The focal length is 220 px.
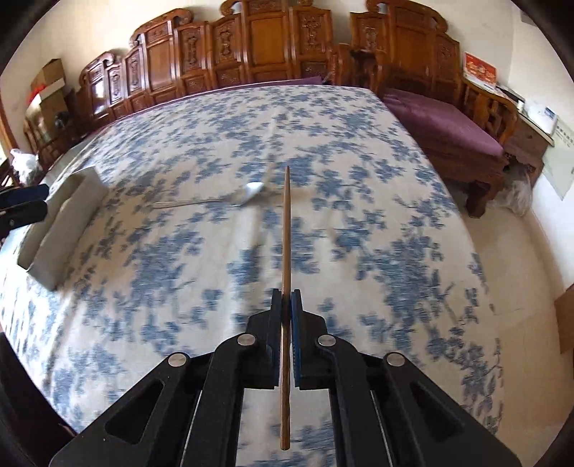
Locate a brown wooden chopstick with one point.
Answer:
[287,230]

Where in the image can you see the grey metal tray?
(60, 230)

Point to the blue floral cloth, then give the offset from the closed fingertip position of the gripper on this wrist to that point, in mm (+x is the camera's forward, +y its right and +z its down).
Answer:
(322, 143), offset (164, 52, -178)

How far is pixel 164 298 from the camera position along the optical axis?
0.548 ft

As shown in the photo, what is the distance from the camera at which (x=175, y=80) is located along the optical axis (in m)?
0.986

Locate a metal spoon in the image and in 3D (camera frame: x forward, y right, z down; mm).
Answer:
(229,198), at (235, -62, -49)

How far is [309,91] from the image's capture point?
0.476 meters

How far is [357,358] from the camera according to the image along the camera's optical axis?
0.069 metres

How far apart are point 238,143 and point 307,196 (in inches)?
6.44

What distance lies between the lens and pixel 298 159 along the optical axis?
27.1 centimetres

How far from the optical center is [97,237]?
21.9 centimetres

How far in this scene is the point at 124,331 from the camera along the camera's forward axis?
0.484 feet

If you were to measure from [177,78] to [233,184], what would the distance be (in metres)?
1.352

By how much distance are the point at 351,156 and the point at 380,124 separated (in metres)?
0.149

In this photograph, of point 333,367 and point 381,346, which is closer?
point 333,367

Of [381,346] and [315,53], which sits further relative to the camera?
[315,53]

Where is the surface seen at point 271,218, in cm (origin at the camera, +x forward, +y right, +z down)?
(21.2, -1.3, -2.3)

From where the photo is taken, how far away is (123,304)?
164 millimetres

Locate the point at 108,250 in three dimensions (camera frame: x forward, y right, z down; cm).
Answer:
(20.4, -21.5, 1.0)

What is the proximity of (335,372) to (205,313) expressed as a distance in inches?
4.90
